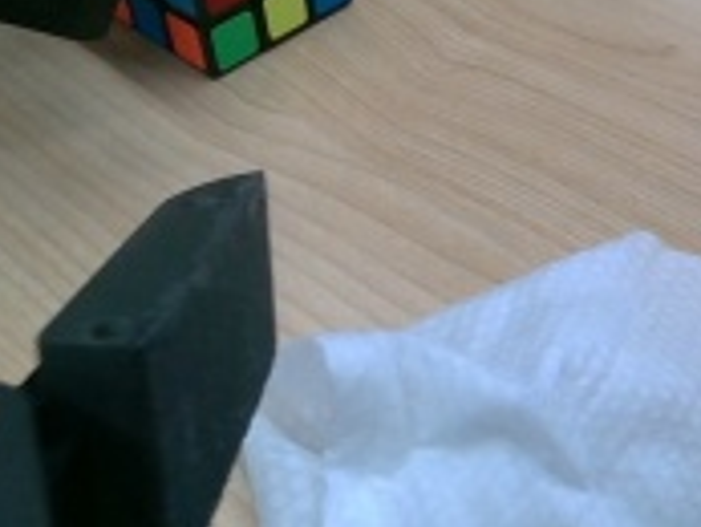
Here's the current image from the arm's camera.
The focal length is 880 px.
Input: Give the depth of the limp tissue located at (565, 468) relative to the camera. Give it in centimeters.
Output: 16.3 centimeters.
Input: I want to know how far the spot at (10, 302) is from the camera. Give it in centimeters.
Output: That's 20.9 centimeters.
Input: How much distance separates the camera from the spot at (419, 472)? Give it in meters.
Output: Around 0.165 meters.
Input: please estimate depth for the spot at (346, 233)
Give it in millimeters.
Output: 212 millimeters, roughly.
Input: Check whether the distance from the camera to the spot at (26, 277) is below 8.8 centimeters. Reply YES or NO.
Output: NO
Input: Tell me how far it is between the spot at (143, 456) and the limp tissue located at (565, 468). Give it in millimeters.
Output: 108 millimeters or so.
